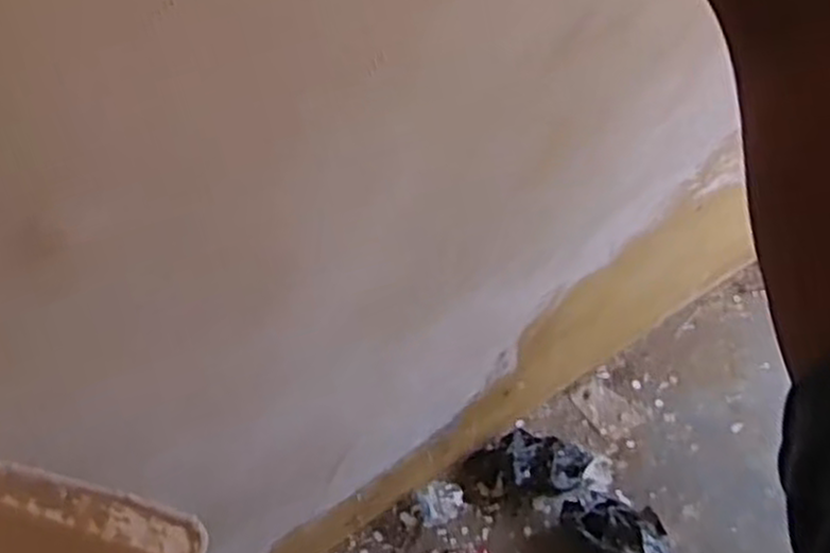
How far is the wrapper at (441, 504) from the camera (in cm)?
155.0
